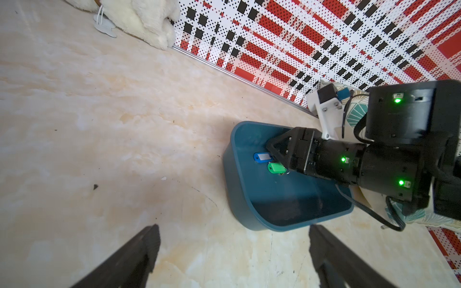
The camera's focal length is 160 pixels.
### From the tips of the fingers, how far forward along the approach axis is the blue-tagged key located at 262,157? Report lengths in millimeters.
Approx. 218 mm.

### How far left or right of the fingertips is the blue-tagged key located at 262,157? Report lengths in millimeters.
60 mm right.

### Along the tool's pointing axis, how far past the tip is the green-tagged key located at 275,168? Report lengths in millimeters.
Approx. 210 mm.

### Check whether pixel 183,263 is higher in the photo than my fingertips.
No.

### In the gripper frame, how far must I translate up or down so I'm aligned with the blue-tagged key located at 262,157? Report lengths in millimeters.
87 mm down.

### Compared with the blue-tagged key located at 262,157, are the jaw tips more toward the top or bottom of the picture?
Bottom.

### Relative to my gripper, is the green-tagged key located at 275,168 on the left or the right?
Right.

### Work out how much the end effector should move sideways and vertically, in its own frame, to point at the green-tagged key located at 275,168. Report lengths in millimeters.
88 mm right, then 105 mm down.

